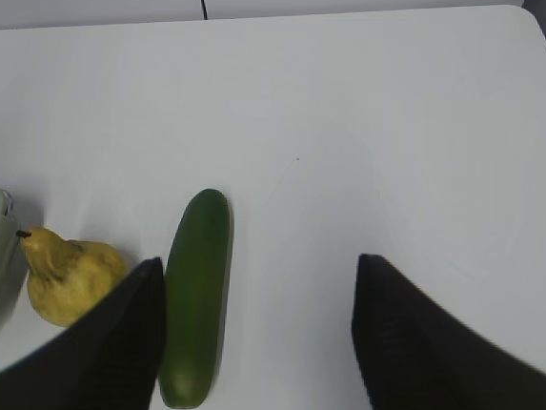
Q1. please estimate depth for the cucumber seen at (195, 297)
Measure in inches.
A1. 13.4 in, roughly.

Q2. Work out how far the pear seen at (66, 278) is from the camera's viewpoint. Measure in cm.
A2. The camera is 33.2 cm from the pear seen at (66, 278).

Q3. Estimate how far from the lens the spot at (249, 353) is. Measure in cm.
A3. About 35.8 cm.

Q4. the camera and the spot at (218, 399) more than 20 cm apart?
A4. yes

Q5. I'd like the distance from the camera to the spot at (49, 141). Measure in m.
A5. Approximately 0.484 m.

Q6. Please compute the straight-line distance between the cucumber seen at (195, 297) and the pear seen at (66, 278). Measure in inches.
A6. Close to 3.6 in.

